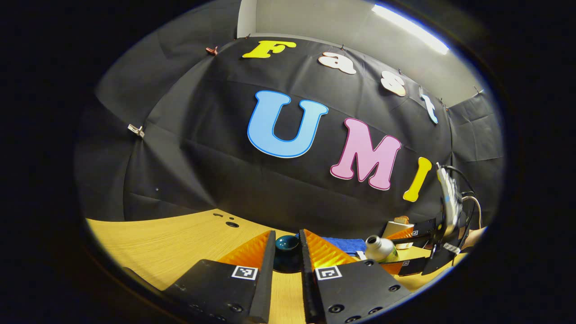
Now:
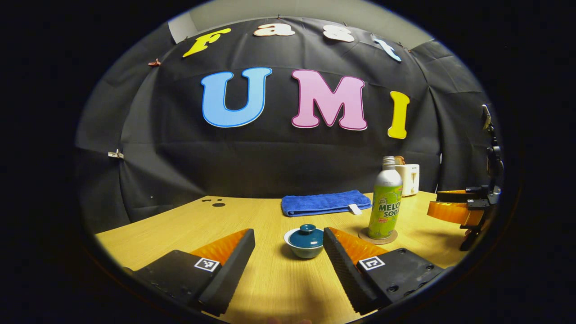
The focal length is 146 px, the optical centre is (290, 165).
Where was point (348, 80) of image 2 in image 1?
[389, 140]
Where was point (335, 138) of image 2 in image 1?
[360, 192]
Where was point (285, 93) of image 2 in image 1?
[332, 138]
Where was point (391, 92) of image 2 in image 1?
[419, 158]
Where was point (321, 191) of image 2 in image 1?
[329, 235]
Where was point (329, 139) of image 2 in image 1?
[355, 192]
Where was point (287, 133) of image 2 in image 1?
[322, 178]
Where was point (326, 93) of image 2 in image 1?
[368, 149]
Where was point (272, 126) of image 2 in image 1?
[311, 168]
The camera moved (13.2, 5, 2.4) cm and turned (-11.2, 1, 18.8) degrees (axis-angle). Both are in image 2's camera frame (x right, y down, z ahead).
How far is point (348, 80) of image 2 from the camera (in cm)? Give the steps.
Same point in image 1: (389, 140)
Lens distortion: too large to triangulate
Depth ≈ 59.2 cm
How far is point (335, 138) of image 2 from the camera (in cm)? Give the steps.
Same point in image 1: (360, 192)
Lens distortion: too large to triangulate
Depth ≈ 62.4 cm
